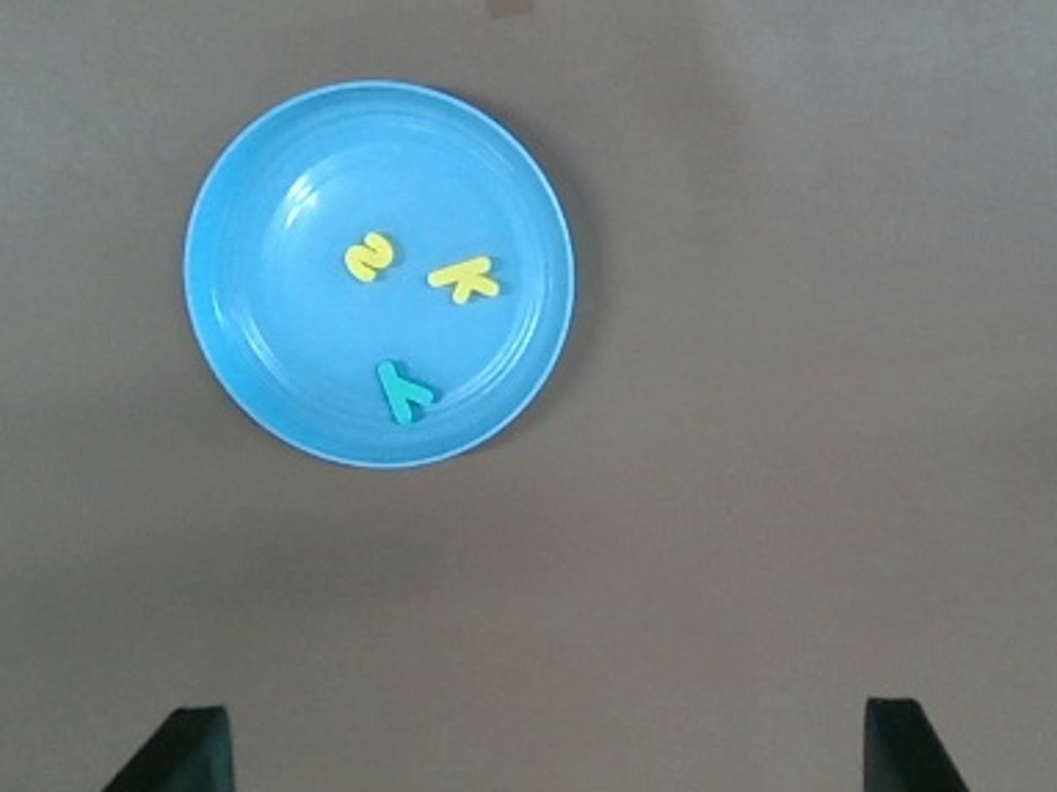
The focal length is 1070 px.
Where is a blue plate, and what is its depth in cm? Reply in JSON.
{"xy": [371, 362], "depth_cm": 56.8}
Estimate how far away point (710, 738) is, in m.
0.609
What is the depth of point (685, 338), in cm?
57.4
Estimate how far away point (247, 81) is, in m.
0.552
